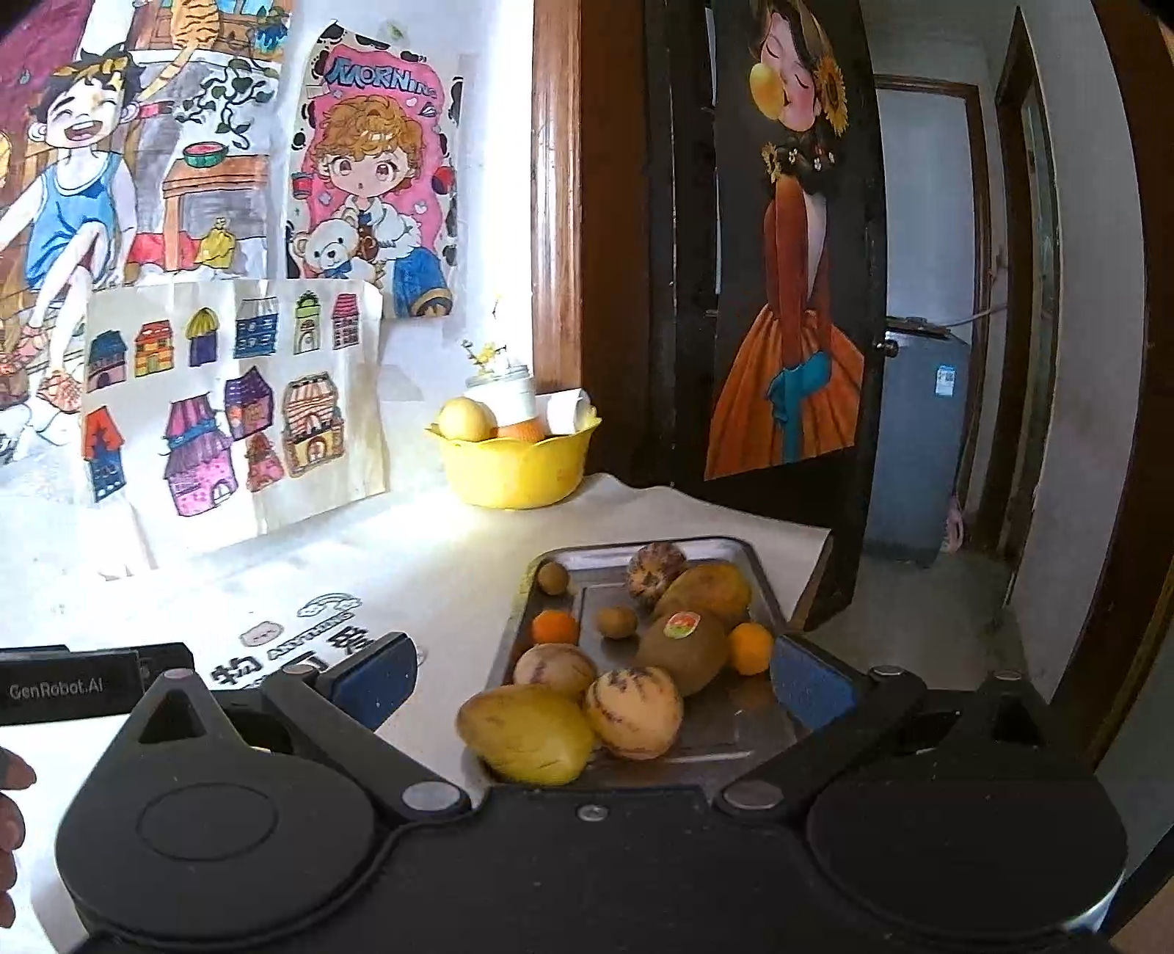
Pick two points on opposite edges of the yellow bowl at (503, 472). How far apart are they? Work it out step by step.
True size ≈ 17.6 cm
Opposite edges: (445, 469), (585, 459)
Apparent size = √((585 - 445)² + (469 - 459)²) = 140 px
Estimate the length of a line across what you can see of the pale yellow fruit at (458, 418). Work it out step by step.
True size ≈ 6.8 cm
Opposite edges: (437, 416), (495, 422)
Apparent size = √((495 - 437)² + (422 - 416)²) = 58 px
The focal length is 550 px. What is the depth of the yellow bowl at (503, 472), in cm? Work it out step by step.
Distance = focal length · true size / apparent size = 550 · 17.6 / 140 = 69.1 cm
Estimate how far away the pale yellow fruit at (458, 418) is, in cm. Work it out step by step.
Distance = focal length · true size / apparent size = 550 · 6.8 / 58 = 64.5 cm
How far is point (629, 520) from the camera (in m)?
0.646
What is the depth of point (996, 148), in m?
1.420
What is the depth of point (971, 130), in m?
1.450
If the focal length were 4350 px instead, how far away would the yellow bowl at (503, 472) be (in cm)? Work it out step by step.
Distance = focal length · true size / apparent size = 4350 · 17.6 / 140 = 546.9 cm
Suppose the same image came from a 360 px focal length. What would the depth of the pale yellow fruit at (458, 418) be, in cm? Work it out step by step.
Distance = focal length · true size / apparent size = 360 · 6.8 / 58 = 42.2 cm
